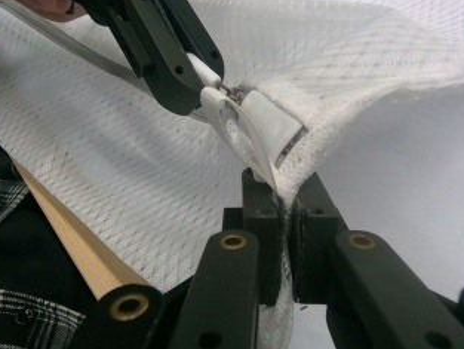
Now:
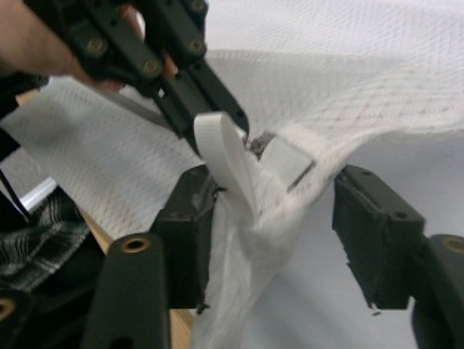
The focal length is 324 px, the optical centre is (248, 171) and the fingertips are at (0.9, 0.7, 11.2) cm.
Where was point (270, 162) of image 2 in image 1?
[252, 121]
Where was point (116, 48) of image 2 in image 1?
out of view
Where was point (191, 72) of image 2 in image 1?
out of view
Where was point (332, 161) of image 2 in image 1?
[328, 128]
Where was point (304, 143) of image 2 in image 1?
[292, 101]
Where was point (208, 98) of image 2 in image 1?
[179, 33]
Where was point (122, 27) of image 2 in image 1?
out of view
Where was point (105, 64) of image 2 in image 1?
out of view
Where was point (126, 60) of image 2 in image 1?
out of view
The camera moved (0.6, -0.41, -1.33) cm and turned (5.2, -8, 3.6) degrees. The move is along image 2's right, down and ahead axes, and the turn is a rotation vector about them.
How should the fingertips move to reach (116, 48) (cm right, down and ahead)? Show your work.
Match in image 1: out of view, so can't triangulate
Depth ≈ 13.8 cm
Right of the camera = (x - centre x) * depth / focal length = (116 - 248) * 13.8 / 324 = -5.6 cm
Down from the camera = (y - centre y) * depth / focal length = (48 - 171) * 13.8 / 324 = -5.2 cm
Offset = (right, down, depth) - fingertips = (-5.6, -5.2, 13.8) - (0.9, 0.7, 11.2) = (-6.5, -5.9, 2.6) cm
Between the fingers? no
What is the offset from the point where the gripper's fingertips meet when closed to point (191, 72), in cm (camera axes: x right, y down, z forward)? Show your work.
Match in image 1: out of view, so can't triangulate
Depth ≈ 14.4 cm
Right of the camera = (x - centre x) * depth / focal length = (191 - 248) * 14.4 / 324 = -2.5 cm
Down from the camera = (y - centre y) * depth / focal length = (72 - 171) * 14.4 / 324 = -4.4 cm
Offset = (right, down, depth) - fingertips = (-2.5, -4.4, 14.4) - (0.9, 0.7, 11.2) = (-3.4, -5.1, 3.2) cm
Between the fingers? no
